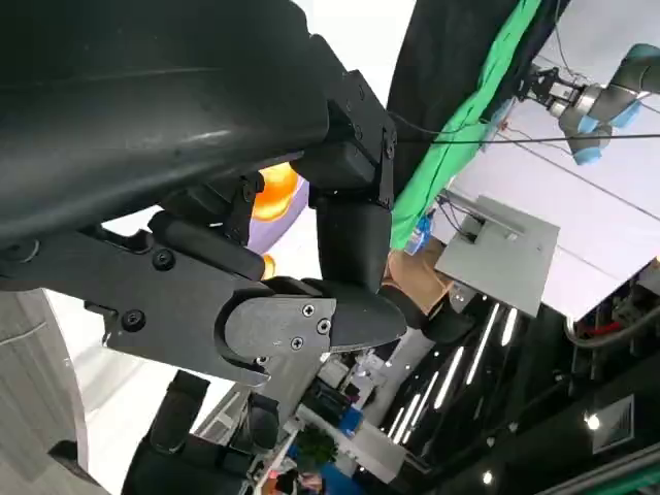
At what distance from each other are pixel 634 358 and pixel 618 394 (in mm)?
582

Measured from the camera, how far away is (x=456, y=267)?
138.6 centimetres

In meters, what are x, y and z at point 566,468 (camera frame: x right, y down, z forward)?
(1.648, 1.573, 2.860)

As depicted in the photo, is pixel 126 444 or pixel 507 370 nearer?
pixel 126 444

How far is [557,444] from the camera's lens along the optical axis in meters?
2.98

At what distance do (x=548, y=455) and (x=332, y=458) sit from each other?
9.722ft

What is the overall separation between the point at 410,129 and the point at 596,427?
9.193 feet

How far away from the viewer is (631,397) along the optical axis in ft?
8.27

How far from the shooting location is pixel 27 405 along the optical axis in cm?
127.5

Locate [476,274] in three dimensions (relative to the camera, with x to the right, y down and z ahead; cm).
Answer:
(47.4, 8.7, 136.1)

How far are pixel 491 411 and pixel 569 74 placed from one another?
406.3 centimetres

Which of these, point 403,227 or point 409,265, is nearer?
point 403,227

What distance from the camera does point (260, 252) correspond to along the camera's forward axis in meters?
0.44

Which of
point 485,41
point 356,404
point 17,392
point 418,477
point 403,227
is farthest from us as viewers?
point 356,404

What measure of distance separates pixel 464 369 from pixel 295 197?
17.661ft

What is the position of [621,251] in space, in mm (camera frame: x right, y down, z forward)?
(1433, 10, 2015)

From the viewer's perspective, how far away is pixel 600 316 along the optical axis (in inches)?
138.98

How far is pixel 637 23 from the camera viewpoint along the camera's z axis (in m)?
1.59

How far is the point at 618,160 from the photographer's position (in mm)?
1837

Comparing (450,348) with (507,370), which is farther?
(450,348)

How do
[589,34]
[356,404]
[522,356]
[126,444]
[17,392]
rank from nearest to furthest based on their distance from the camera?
[126,444], [17,392], [589,34], [522,356], [356,404]

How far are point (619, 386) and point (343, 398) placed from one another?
3534 mm

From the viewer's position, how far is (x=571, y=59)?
5.722ft
